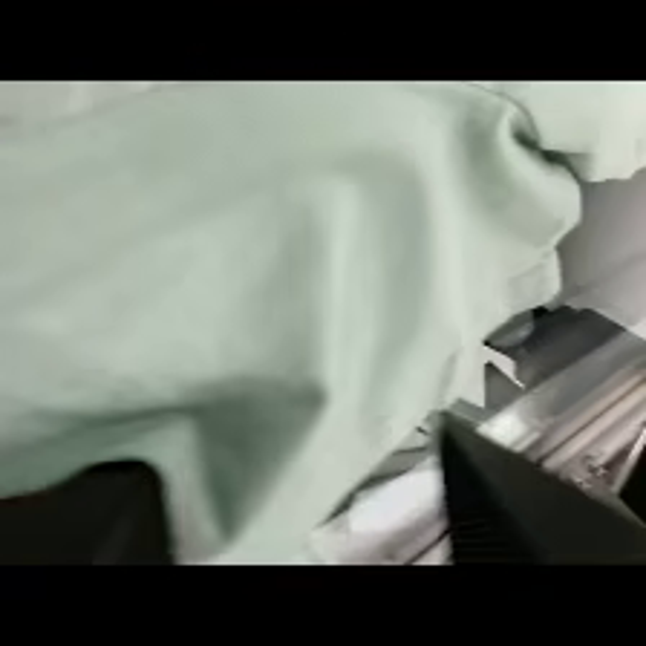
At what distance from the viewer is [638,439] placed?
475mm

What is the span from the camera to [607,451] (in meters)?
0.474

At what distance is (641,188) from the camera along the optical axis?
1.037ft

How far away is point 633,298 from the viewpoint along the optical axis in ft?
1.283
